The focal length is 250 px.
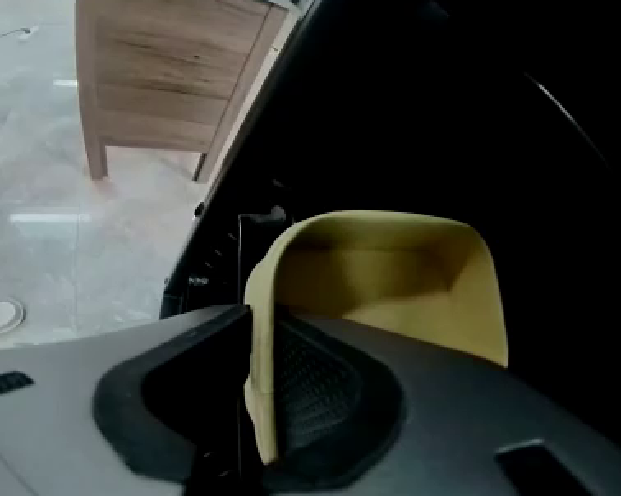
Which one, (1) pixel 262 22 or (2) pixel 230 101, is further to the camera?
(2) pixel 230 101

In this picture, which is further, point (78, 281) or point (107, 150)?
point (107, 150)

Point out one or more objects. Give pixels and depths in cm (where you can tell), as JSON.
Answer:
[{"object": "container", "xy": [395, 294]}, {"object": "wooden cabinet", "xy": [168, 64], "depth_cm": 42.0}, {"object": "black fridge", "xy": [592, 15]}]

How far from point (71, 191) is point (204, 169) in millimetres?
533

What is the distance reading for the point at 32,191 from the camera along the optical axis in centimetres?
52.5

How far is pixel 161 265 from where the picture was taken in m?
0.77

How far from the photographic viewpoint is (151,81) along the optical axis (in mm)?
442

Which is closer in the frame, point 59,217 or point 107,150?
point 59,217

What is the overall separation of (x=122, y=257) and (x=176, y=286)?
283 millimetres

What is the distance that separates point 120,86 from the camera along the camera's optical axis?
411mm

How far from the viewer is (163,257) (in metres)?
0.78

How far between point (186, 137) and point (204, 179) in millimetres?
282

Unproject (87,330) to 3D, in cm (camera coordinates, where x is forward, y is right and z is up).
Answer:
(56.3, -63.0, -29.2)

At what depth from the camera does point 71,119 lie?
26.18 inches

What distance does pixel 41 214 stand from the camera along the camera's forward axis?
1.769ft

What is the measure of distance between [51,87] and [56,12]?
106.3cm

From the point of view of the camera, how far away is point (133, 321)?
2.160 feet

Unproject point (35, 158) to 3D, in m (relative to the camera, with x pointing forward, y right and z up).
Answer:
(0.545, -1.049, 0.274)
